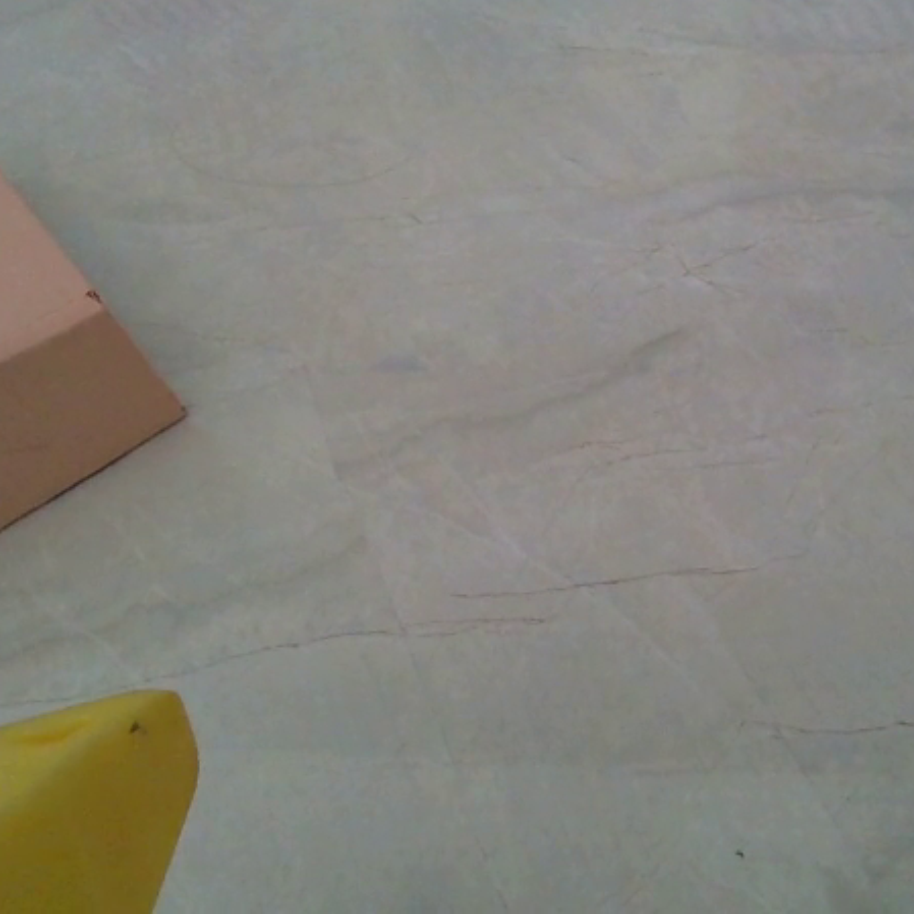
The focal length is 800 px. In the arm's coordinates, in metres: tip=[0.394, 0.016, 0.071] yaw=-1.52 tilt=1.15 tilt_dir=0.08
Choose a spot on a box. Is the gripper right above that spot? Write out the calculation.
Box: at (47, 393)
Where the gripper would land: (612, 845)
Offset right in the image: about -0.122 m
Offset up in the image: about 0.087 m
Image right, in the arm's axes = (cos(yaw), sin(yaw)) = (cos(-1.52), sin(-1.52)) = (0.051, -0.999)
Image up, in the arm's axes = (-sin(yaw), cos(yaw)) = (0.999, 0.051)
Move = offset right * image right + offset up * image up = -0.122 * (0.051, -0.999) + 0.087 * (0.999, 0.051) = (0.081, 0.126) m
New position = tip + move = (0.394, 0.016) + (0.081, 0.126) = (0.475, 0.142) m
Distance to move = sqrt(0.081^2 + 0.126^2) = 0.150 m
Lined up (within 0.02 m)? 0.150 >= 0.02, so no
